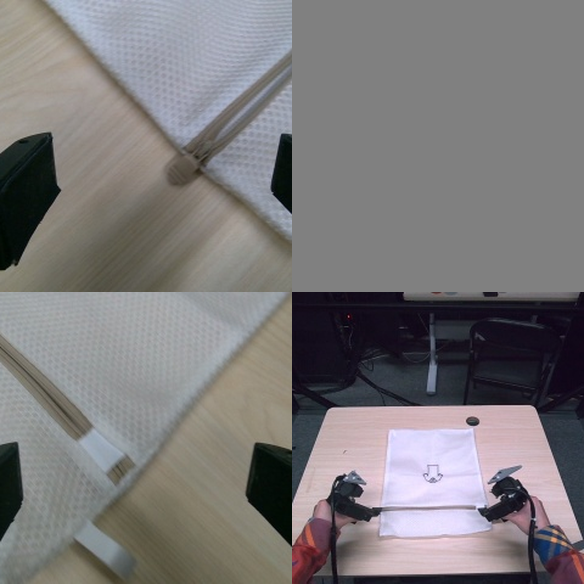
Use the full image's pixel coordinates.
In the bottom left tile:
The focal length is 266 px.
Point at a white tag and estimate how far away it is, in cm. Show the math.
Location: (105, 549)
Opposite edges: (99, 559), (115, 540)
Apparent span = sqrt((115 - 99)^2 + (559 - 540)^2) = 25 px
Physical span: about 1.2 cm
Distance from the camera = focal length * physical span / apparent span = 266 * 1.2 / 25 = 12.8 cm
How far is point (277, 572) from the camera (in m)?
0.132
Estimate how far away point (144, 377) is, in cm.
16.0
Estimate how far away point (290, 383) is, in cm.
15.9
